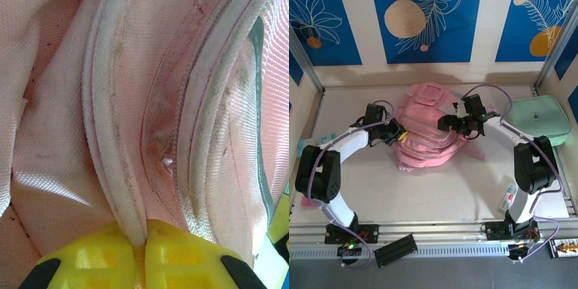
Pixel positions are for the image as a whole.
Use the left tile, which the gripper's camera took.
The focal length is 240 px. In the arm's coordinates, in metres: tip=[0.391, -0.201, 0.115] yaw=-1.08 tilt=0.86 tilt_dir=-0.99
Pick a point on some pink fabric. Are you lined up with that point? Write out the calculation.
Pink fabric: pixel (64, 120)
Spot straight below the gripper: (88, 200)
Offset right in the image ≈ -0.010 m
Offset up in the image ≈ 0.043 m
Image right, in the arm's axes = (cos(yaw), sin(yaw)) = (cos(-1.08), sin(-1.08)) = (0.471, -0.882)
Image up, in the arm's axes = (-sin(yaw), cos(yaw)) = (0.882, 0.471)
Move = offset right * image right + offset up * image up = -0.010 * (0.471, -0.882) + 0.043 * (0.882, 0.471) = (0.033, 0.029) m
Target = tip + move = (0.391, -0.201) + (0.033, 0.029) = (0.424, -0.172) m
Distance to move = sqrt(0.033^2 + 0.029^2) = 0.044 m
Lined up (within 0.02 m)? 0.044 >= 0.02, so no
